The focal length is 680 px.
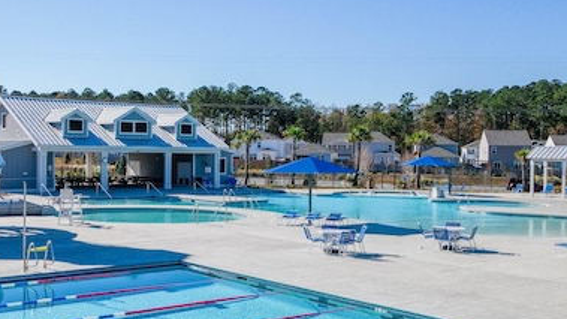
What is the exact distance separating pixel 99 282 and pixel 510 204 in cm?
2920

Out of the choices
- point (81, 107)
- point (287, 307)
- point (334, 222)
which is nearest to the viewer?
point (287, 307)

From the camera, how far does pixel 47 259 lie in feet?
51.1

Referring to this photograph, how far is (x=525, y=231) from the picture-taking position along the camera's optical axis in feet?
84.4

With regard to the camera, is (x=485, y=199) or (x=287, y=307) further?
(x=485, y=199)

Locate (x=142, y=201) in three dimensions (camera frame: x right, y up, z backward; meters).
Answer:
(-6.95, -2.08, -33.38)

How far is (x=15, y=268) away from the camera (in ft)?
46.3

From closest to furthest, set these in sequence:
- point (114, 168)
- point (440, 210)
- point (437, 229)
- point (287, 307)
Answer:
point (287, 307) → point (437, 229) → point (440, 210) → point (114, 168)

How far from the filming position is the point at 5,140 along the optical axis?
38599 mm

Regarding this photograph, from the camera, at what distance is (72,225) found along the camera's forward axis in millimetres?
22571

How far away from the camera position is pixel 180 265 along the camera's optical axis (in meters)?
15.9

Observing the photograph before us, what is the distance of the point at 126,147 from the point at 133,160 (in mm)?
7933

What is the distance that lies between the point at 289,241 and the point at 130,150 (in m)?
21.8

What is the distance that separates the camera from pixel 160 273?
50.3 ft

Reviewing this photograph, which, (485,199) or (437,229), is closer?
(437,229)

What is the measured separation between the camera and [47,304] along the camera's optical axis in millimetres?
12379

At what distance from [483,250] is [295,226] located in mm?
6910

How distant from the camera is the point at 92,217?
26.3 m

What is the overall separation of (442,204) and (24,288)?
92.9 ft

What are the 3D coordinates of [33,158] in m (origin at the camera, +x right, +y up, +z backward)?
(-13.90, 0.08, -37.07)

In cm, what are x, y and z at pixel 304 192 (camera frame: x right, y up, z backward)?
(131, -211, -4403)

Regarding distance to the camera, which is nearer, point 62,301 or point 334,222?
point 62,301

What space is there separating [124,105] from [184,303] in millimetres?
33830
